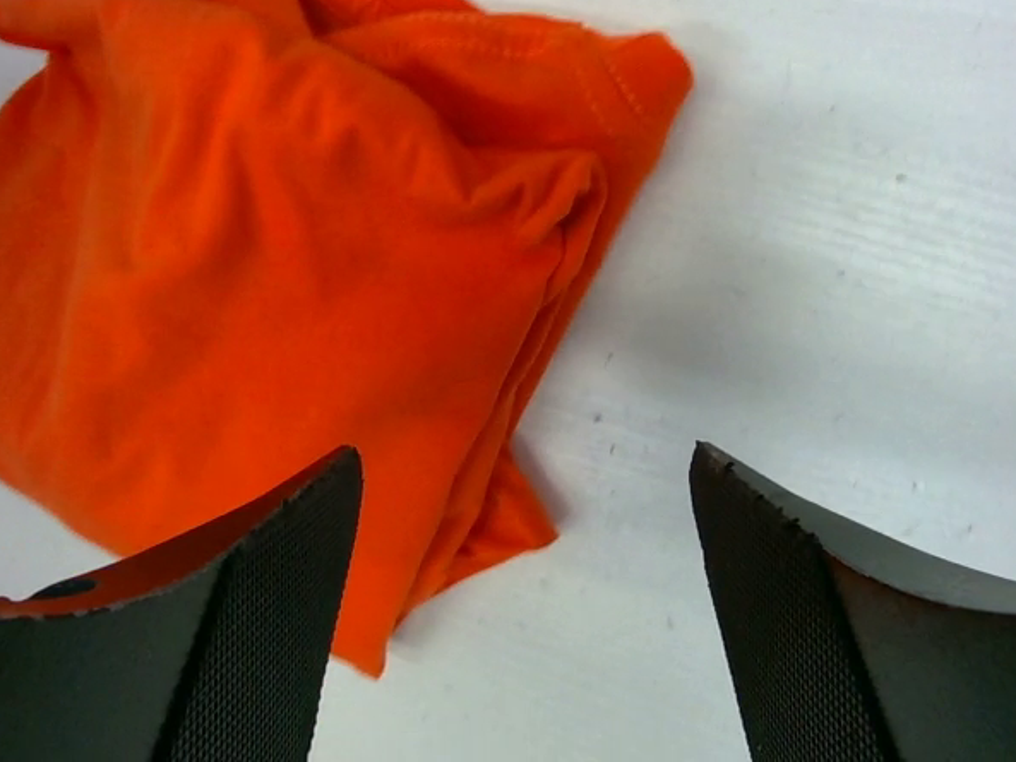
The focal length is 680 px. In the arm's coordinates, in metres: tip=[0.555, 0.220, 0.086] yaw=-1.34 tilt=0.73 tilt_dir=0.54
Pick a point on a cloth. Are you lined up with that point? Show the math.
Cloth: pixel (261, 281)
Where the gripper would land, going straight down: (582, 381)
Gap right in the image ≈ -0.079 m
Gap up in the image ≈ 0.033 m
Image right, in the arm's axes = (cos(yaw), sin(yaw)) = (cos(-1.34), sin(-1.34)) = (0.229, -0.973)
Image up, in the arm's axes = (-sin(yaw), cos(yaw)) = (0.973, 0.229)
Move = gap right · image right + gap up · image up = -0.079 · (0.229, -0.973) + 0.033 · (0.973, 0.229) = (0.014, 0.084) m
Target = tip + move = (0.555, 0.220) + (0.014, 0.084) = (0.569, 0.304) m
Length of the move = √(0.014² + 0.084²) = 0.085 m
Lined up (within 0.02 m)? 0.085 ≥ 0.02, so no
